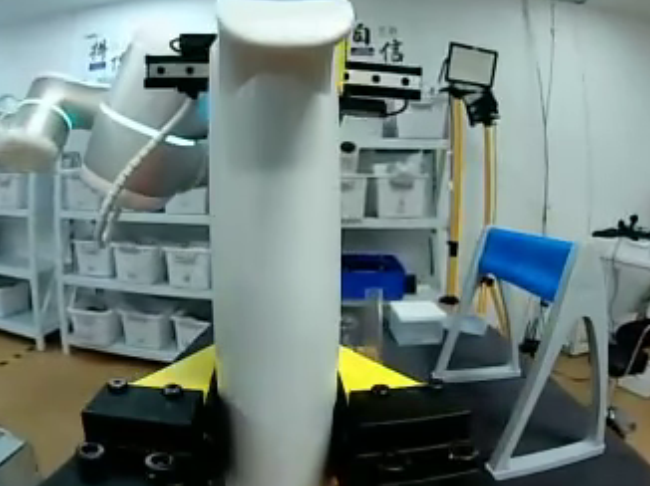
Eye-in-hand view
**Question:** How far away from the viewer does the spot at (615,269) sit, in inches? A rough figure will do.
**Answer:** 101 in.

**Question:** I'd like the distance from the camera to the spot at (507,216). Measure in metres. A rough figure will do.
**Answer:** 2.67 m.

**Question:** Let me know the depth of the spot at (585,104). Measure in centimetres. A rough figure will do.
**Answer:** 259 cm.

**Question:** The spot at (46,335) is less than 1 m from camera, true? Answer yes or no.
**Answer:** No.

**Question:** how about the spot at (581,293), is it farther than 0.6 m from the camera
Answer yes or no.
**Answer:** No.

